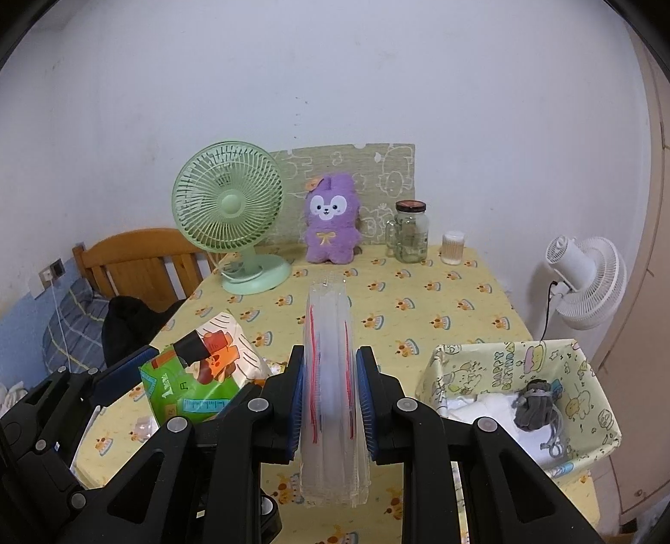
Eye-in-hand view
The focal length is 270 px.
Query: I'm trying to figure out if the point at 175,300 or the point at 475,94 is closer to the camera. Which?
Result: the point at 475,94
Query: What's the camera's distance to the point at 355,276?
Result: 592 mm
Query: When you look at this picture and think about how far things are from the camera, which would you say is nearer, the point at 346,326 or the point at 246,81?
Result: the point at 346,326
